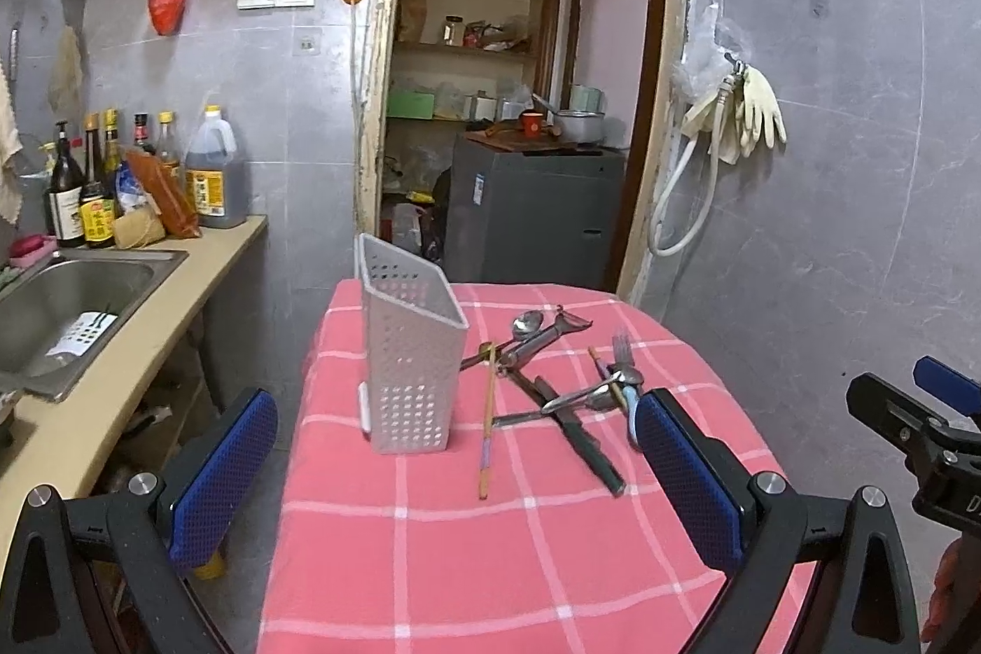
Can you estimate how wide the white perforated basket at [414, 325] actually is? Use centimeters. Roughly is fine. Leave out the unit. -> 7
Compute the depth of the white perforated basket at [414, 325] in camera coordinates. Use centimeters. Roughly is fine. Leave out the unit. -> 30
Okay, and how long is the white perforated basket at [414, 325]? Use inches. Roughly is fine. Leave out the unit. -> 7
